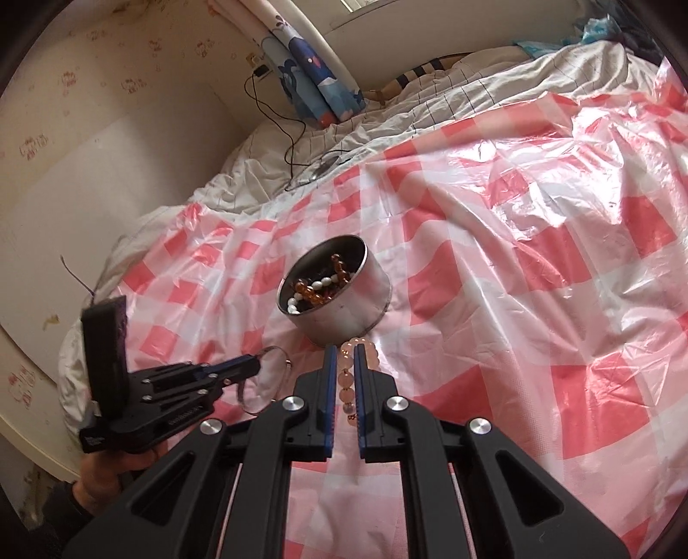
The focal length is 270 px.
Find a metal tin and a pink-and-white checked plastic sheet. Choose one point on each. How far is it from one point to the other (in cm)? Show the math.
Metal tin: at (359, 305), depth ≈ 21.0 cm
Pink-and-white checked plastic sheet: at (526, 231), depth ≈ 17.2 cm
Offset across the image ≈ 14.6 cm
Depth offset = 21.0 - 17.2 = 3.8 cm
Straight-line distance = √(offset across the image² + depth offset²) = √(14.6² + 3.8²) = 15.1 cm
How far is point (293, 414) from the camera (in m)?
0.07
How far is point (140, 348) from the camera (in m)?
0.32
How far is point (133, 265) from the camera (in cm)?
43.7
